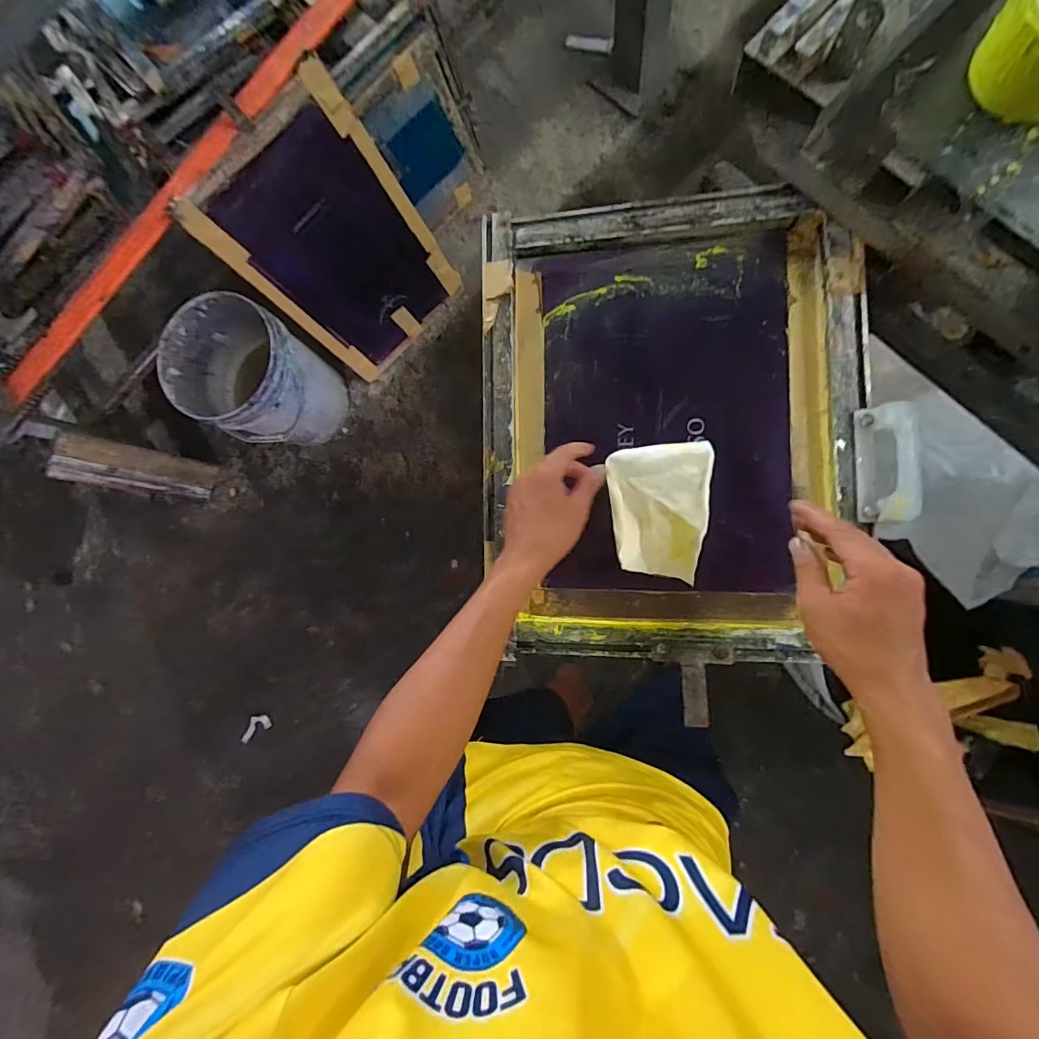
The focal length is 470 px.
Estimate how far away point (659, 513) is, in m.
0.498
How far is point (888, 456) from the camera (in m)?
0.469
